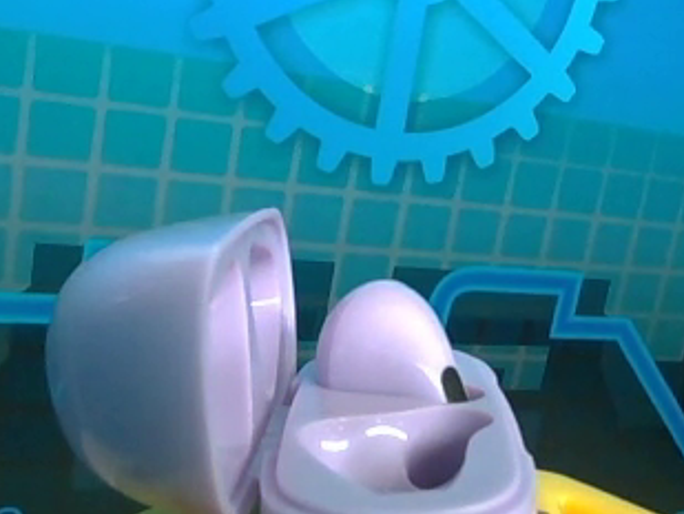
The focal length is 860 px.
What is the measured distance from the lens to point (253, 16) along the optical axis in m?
0.479

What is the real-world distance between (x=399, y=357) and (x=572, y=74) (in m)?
0.519

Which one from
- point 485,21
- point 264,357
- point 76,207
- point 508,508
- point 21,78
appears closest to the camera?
point 508,508

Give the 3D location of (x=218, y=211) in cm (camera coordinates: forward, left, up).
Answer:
(50.6, 7.1, 2.7)

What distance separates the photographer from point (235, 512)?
63 mm

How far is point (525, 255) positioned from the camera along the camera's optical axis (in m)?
0.588

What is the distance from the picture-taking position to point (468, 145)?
1.797ft

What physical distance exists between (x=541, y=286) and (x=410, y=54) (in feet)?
0.632

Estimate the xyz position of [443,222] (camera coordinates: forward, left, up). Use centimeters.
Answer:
(55.9, -6.7, 2.3)

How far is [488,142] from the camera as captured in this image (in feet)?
1.812

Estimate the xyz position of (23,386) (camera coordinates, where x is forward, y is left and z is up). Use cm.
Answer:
(49.6, 17.8, -7.2)

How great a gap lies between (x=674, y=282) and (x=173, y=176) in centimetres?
38.3

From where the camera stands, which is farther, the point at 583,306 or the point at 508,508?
the point at 583,306

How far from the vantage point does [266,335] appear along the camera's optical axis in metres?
0.084

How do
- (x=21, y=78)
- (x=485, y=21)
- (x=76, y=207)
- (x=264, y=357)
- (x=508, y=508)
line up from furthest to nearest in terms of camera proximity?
(x=485, y=21) → (x=76, y=207) → (x=21, y=78) → (x=264, y=357) → (x=508, y=508)

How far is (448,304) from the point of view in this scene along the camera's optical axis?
0.577m

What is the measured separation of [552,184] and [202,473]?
0.544m

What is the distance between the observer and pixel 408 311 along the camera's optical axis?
0.083 metres

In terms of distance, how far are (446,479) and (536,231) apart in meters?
0.531

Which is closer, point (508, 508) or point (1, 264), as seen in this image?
point (508, 508)

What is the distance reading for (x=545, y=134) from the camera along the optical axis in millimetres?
565

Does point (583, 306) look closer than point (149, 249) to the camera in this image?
No

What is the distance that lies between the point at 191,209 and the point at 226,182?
0.025 m
